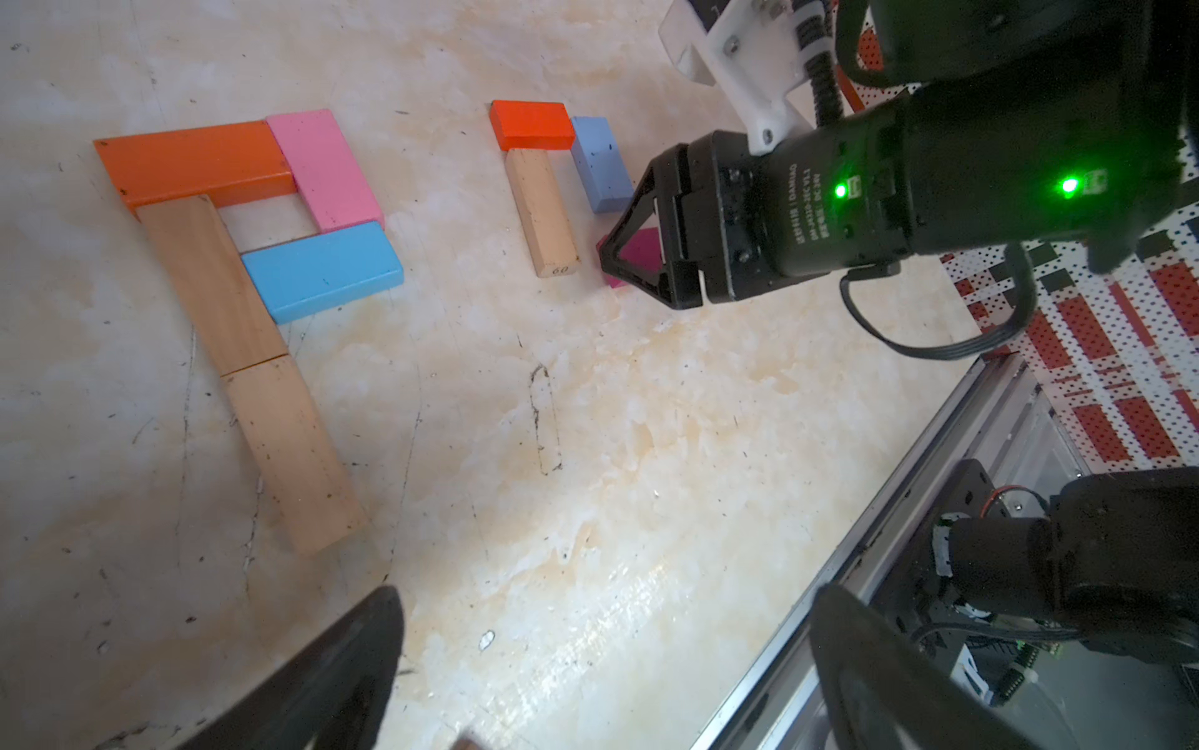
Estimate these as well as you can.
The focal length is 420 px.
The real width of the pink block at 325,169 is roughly 30 millimeters.
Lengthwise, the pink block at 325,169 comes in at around 60 millimeters.
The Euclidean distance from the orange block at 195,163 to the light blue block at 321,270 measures 64 millimeters.
